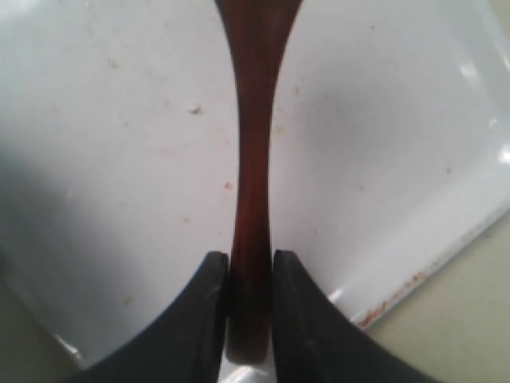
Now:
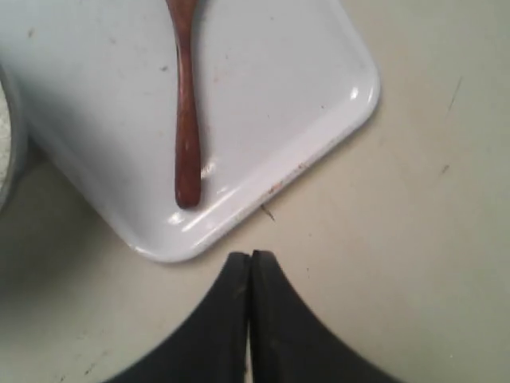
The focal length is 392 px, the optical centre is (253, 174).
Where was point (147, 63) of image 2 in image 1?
[169, 103]
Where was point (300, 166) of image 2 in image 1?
[415, 277]
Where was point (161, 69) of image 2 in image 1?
[190, 112]
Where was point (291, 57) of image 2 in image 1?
[405, 94]
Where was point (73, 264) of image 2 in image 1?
out of view
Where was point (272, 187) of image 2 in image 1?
[369, 316]
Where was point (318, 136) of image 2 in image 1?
[444, 225]
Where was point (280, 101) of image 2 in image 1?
[384, 165]
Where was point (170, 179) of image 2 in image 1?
hidden
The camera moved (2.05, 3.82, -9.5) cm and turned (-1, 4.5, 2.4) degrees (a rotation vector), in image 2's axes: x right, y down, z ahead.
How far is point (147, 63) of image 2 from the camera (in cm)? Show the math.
Same point in image 1: (169, 103)
Lens distortion: small
With the camera's turn undone = (169, 103) rotated by (1, -4.5, -2.4) degrees = (133, 99)
Shift in y = 99 − 63 = 36 px
Pixels from centre = 99 − 174 = -75 px
Depth = (focal length × move down − pixels from centre × move ahead) / shift = (392 × 3.82 − (-75) × (-9.5)) / 36 = (1497.44 − 712.5) / 36 = 784.94 / 36 = 21.8 cm
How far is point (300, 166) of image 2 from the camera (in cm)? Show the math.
Same point in image 1: (415, 277)
Lens distortion: small
With the camera's turn undone = (415, 277) rotated by (1, -4.5, -2.4) degrees = (383, 261)
Shift in y = 261 − 166 = 95 px
Pixels from centre = 261 − 174 = 87 px
Depth = (focal length × move down − pixels from centre × move ahead) / shift = (392 × 3.82 − 87 × (-9.5)) / 95 = (1497.44 − (-826.5)) / 95 = 2323.94 / 95 = 24.5 cm
